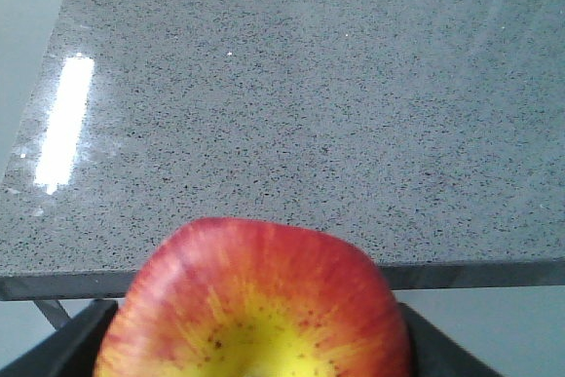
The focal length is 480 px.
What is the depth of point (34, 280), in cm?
33.5
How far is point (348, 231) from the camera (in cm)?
35.8
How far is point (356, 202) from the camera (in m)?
0.374
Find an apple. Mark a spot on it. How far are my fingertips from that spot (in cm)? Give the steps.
Where the fingertips would meet: at (252, 335), depth ≈ 12.0 cm
Apple: at (256, 342), depth ≈ 9.1 cm
Forward = object depth − fingertip depth = 9.1 − 12.0 = -2.9 cm
Right of the fingertips ≈ 0.1 cm
Down from the fingertips ≈ -0.6 cm
Total distance = √(forward² + right² + down²) = √((-2.9)² + 0.1² + (-0.6)²) = 3.0 cm
